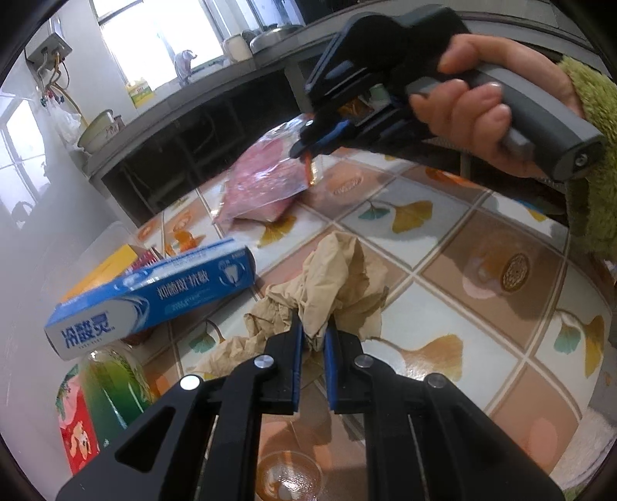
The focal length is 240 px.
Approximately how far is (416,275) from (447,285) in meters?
0.024

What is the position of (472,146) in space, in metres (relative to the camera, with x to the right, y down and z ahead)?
(0.102, -0.071, 0.109)

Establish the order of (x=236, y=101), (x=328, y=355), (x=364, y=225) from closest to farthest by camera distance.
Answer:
1. (x=328, y=355)
2. (x=364, y=225)
3. (x=236, y=101)

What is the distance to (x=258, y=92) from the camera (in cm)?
109.3

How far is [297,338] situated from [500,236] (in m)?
0.171

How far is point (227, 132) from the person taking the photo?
3.767 feet

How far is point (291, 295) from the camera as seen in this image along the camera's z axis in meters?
0.122

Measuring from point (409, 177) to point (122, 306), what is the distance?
293 mm

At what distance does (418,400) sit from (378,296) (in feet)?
0.239

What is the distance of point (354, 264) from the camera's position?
0.414 feet

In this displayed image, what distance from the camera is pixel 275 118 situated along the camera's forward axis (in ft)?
4.095

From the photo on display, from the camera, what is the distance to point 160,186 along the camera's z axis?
1223 mm

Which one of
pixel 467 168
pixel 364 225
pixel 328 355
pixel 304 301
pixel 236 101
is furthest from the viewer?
pixel 236 101

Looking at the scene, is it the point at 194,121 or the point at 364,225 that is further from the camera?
the point at 194,121

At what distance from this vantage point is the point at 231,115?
43.06 inches

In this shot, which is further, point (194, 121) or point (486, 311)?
point (194, 121)

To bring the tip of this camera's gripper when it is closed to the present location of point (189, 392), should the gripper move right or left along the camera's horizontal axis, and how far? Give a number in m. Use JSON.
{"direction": "left", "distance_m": 0.038}

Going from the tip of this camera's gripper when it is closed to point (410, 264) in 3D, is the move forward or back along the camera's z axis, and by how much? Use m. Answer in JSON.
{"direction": "forward", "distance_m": 0.031}

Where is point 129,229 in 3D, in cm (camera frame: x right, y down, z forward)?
(-83.5, -14.2, 87.6)

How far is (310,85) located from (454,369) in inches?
7.88

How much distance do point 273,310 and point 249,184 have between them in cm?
17.5

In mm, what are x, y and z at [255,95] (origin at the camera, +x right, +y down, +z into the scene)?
(-300, -937, 1099)

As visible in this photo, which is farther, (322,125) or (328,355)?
(322,125)

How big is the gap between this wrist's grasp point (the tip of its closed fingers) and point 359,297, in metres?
0.032

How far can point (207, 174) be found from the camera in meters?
1.240

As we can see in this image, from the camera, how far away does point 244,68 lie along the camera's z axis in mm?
789

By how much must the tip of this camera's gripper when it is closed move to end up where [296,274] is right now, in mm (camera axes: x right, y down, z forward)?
(-10, -23, 65)
